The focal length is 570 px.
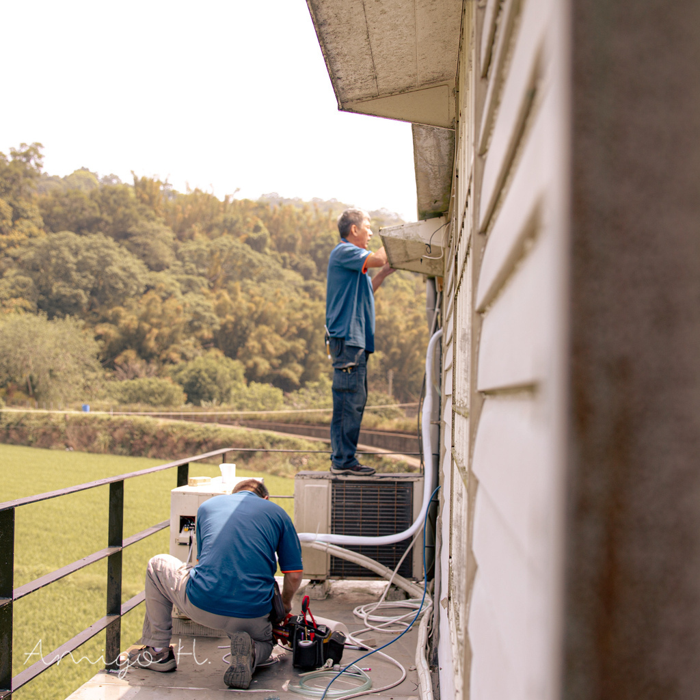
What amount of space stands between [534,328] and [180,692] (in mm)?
2671

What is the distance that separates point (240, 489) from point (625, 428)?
2786 mm

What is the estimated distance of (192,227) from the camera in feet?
129

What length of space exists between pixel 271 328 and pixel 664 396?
3076cm

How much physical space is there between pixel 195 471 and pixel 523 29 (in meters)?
18.8

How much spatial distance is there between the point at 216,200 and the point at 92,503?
31.9 m

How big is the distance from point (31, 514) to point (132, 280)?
781 inches

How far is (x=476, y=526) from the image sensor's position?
30.4 inches

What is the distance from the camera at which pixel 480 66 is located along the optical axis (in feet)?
2.68

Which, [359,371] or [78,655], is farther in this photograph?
[78,655]

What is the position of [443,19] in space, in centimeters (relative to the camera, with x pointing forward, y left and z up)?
(167, -28, 97)

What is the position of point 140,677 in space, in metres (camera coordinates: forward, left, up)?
(2.58, 0.95, -1.48)

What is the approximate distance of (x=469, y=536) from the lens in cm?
84

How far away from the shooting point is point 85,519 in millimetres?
12047

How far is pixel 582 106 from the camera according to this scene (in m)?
0.32

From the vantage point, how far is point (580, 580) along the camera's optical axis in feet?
1.00

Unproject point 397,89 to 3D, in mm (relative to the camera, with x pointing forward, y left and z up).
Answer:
(2176, -181, 995)

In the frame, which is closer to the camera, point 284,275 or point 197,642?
point 197,642

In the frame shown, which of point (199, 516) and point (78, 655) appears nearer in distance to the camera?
point (199, 516)

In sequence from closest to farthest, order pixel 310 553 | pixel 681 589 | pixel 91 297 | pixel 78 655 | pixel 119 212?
pixel 681 589, pixel 310 553, pixel 78 655, pixel 91 297, pixel 119 212

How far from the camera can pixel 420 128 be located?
7.93 ft

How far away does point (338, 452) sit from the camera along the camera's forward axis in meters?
3.76

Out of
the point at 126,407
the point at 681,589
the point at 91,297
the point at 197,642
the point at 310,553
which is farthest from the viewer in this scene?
the point at 91,297
